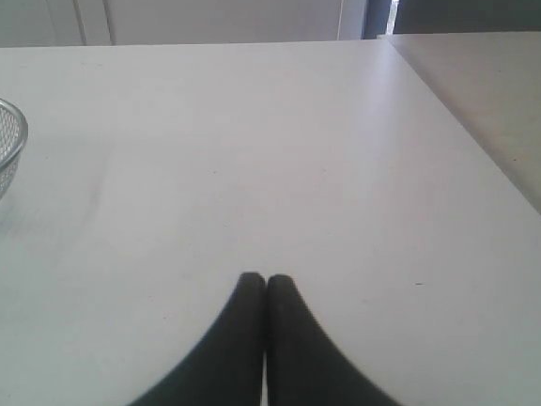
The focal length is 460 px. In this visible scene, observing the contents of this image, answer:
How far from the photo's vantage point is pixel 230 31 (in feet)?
2.793

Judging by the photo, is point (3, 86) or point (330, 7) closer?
point (3, 86)

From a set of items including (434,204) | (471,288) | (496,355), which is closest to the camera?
(496,355)

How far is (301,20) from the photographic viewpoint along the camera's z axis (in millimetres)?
844

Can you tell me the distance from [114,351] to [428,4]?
771 mm

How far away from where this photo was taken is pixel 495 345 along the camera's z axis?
0.919 feet

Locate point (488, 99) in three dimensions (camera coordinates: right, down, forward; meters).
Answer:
(0.260, -0.124, 0.555)

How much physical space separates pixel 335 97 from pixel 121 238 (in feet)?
0.991

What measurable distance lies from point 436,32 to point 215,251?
683 mm

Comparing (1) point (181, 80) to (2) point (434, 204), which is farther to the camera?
(1) point (181, 80)

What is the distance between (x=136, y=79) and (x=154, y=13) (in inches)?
12.20

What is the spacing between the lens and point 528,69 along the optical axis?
2.035ft

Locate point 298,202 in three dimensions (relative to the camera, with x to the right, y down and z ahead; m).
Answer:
(0.023, 0.000, 0.386)

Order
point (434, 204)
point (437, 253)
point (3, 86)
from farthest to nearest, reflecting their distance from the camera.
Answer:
1. point (3, 86)
2. point (434, 204)
3. point (437, 253)

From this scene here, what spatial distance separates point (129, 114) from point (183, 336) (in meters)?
0.305

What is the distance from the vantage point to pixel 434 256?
337 mm

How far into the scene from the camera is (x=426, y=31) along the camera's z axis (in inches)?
32.51

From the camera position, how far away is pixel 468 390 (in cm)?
25.9

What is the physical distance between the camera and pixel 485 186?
400mm

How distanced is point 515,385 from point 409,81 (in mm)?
399

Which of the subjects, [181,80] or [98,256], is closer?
[98,256]

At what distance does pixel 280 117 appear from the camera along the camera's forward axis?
0.502 metres

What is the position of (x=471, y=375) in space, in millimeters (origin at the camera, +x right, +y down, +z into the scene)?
(112, 96, 266)
